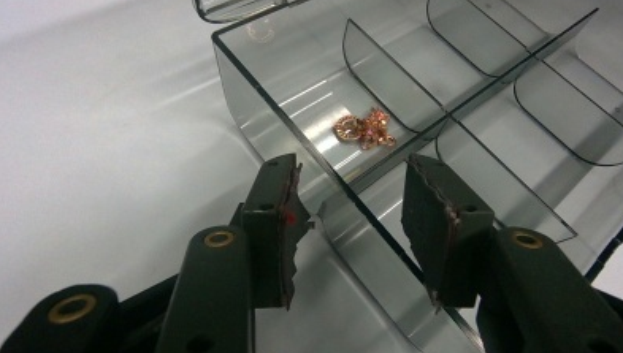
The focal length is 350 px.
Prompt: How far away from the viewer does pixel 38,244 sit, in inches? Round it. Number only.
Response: 5

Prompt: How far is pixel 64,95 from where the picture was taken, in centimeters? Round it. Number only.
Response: 15

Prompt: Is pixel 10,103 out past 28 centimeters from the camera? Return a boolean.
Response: False

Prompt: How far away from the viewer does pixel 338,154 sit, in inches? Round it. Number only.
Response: 6

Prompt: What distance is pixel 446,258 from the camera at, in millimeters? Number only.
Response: 66

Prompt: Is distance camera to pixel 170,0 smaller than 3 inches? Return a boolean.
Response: False

